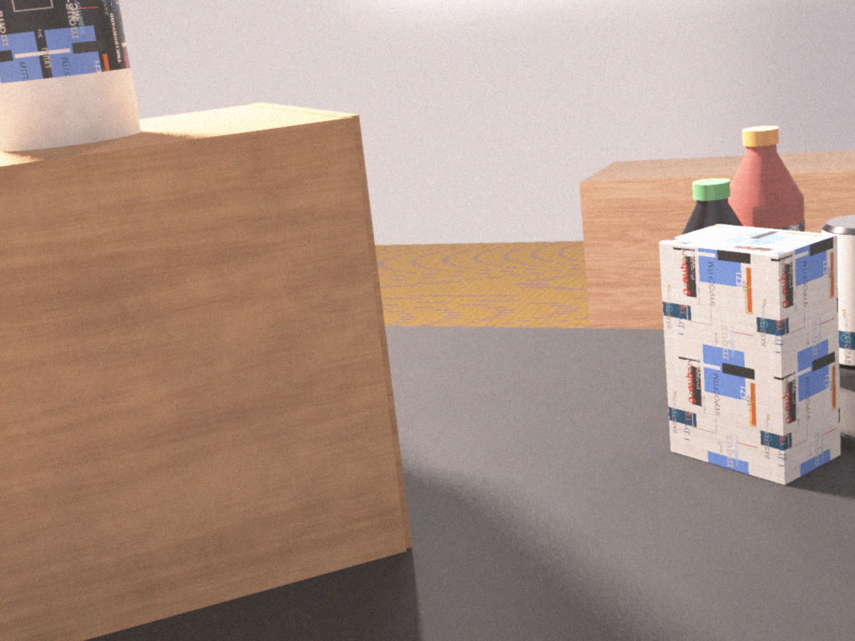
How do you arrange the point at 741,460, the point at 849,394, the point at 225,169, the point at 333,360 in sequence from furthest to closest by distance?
the point at 849,394 → the point at 741,460 → the point at 333,360 → the point at 225,169

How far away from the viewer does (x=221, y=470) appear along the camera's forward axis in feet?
2.178

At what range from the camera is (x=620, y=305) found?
3.429 meters

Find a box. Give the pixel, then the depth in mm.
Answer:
(752, 349), 745 mm

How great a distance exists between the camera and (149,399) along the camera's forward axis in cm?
64.0

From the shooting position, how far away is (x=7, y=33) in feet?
2.147

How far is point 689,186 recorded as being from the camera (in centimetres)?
324.3

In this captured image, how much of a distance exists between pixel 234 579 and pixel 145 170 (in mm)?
250

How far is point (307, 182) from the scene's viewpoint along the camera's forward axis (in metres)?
0.647

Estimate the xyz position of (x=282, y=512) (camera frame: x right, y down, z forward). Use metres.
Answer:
(-0.088, 0.116, 0.683)

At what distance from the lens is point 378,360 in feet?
2.250

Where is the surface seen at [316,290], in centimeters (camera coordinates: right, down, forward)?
(-6.5, -1.8, 66.2)

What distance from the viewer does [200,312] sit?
0.640 meters

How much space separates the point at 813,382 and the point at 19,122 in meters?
0.532

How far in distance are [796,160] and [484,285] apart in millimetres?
1919

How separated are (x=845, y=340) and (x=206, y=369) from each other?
22.30 inches

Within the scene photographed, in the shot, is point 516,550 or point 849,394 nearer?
point 516,550

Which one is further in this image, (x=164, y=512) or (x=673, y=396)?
(x=673, y=396)
